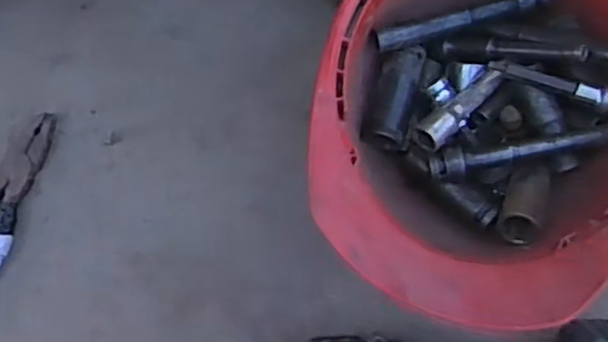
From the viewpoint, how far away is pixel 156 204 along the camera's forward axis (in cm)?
58.6

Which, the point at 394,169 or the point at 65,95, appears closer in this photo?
the point at 394,169

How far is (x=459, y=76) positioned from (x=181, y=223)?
0.25 meters

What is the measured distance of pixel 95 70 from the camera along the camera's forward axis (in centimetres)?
59.5

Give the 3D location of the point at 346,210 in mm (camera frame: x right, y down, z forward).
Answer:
(25, 23, 409)

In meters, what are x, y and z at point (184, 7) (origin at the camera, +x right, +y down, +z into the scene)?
(-0.101, -0.138, 0.585)

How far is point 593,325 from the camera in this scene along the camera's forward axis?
0.52 m

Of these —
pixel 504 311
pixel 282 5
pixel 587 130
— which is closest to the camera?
pixel 504 311

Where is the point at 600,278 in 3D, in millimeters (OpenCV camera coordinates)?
(169, 61, 397)

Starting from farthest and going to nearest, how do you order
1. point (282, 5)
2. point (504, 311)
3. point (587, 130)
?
point (282, 5) > point (587, 130) > point (504, 311)

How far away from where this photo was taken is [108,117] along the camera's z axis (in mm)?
593

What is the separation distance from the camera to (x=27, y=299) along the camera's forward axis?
23.47 inches

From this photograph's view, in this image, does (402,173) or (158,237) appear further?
(158,237)

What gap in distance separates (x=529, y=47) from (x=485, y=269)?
0.17m

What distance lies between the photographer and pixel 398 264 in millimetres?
403

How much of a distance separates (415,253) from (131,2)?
1.114 ft

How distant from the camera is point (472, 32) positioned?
0.51 m

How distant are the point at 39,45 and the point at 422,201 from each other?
1.158 feet

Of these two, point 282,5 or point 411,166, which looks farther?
point 282,5

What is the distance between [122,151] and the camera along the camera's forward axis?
23.29 inches

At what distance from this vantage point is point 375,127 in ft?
1.65

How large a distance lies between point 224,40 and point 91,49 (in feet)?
0.38

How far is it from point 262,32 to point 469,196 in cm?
21.7
